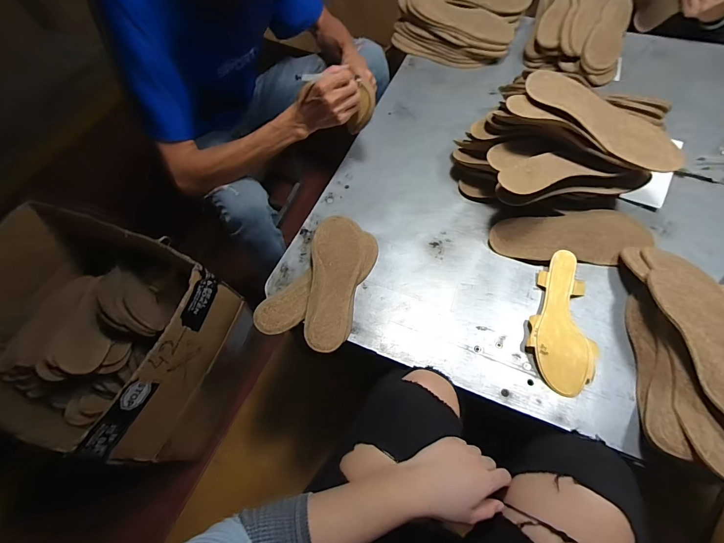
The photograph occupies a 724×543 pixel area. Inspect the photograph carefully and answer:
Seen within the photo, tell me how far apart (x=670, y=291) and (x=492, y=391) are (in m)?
0.28

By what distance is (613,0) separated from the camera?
0.82m

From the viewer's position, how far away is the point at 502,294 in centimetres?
57.4

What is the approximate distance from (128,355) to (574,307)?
0.87 m

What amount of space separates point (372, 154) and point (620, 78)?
24.64 inches

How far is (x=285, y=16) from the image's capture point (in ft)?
2.59

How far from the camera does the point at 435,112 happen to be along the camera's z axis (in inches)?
31.23

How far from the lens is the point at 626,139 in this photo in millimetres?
551

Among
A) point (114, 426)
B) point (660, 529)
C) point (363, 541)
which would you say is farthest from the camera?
point (660, 529)

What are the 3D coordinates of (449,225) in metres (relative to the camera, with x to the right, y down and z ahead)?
(0.162, -0.086, 0.644)

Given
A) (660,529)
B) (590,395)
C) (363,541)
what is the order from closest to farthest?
(363,541) < (590,395) < (660,529)

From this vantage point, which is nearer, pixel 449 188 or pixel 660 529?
pixel 449 188

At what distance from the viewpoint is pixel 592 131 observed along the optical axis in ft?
1.79

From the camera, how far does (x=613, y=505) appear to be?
36.7cm

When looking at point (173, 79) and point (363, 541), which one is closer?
point (363, 541)

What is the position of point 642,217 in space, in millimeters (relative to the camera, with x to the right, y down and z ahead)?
(511, -98, 632)

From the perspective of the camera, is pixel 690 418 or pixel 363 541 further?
pixel 690 418

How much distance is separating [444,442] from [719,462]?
286 mm

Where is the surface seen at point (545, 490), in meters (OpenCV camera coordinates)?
(0.212, 0.253, 0.400)

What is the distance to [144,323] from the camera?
736 mm

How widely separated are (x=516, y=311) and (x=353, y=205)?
35.6 centimetres

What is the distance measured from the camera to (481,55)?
845 millimetres

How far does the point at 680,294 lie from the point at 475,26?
72.4 centimetres
